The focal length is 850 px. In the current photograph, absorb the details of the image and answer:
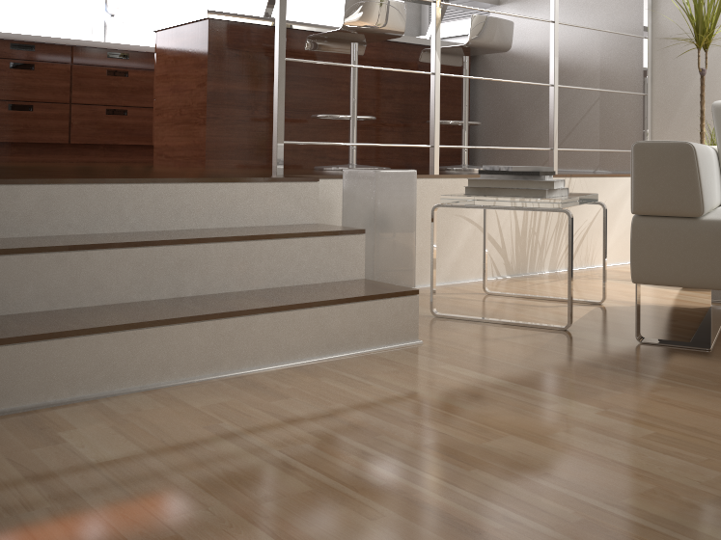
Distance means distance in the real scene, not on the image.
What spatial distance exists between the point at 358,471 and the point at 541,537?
1.15 feet

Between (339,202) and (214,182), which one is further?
(339,202)

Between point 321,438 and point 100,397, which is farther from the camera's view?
point 100,397

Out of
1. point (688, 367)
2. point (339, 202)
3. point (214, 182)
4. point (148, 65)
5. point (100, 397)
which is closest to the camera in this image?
point (100, 397)

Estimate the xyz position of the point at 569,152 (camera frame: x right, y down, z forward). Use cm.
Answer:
(120, -67, 478)

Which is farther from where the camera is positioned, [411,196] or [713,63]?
[713,63]

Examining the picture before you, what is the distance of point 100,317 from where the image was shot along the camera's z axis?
6.46ft

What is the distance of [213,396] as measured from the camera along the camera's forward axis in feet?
6.25

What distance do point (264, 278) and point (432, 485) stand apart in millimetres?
1094

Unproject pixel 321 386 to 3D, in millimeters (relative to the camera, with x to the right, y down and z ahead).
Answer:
(-87, 258, 1997)

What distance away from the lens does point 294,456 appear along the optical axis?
1552 mm

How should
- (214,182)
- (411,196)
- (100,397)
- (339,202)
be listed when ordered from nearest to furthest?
(100,397) < (214,182) < (411,196) < (339,202)

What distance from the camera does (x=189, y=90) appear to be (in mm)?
4294

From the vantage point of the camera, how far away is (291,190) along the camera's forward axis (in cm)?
272

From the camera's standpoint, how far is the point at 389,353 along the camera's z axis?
2.32 m

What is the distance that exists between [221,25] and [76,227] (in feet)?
7.04

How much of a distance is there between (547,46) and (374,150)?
1.20 metres

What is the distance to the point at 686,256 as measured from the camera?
2247mm

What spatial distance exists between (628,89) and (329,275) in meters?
2.62

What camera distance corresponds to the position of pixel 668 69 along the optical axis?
4.23m

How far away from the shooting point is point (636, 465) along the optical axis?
5.00 ft

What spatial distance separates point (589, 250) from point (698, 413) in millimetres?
2333

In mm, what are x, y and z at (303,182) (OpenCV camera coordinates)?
(-185, -283, 2739)
